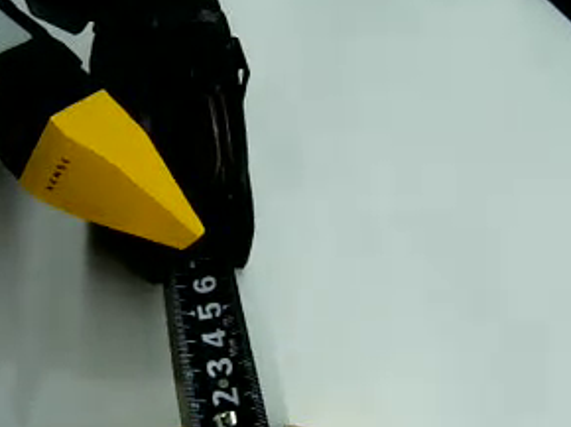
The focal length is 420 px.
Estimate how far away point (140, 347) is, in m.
0.15
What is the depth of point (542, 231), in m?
0.16
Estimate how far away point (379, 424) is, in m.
0.13
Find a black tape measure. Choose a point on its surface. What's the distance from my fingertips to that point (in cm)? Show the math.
Where the fingertips would meet: pixel (250, 413), depth: about 12.5 cm
Black tape measure: pixel (215, 366), depth: about 12.5 cm
Forward = object depth - fingertip depth = 12.5 - 12.5 = 0.0 cm
Right of the fingertips: about -1.1 cm
Down from the fingertips: about -1.7 cm
Straight-line distance = sqrt(forward^2 + right^2 + down^2) = sqrt(0.0^2 + (-1.1)^2 + (-1.7)^2) = 2.0 cm
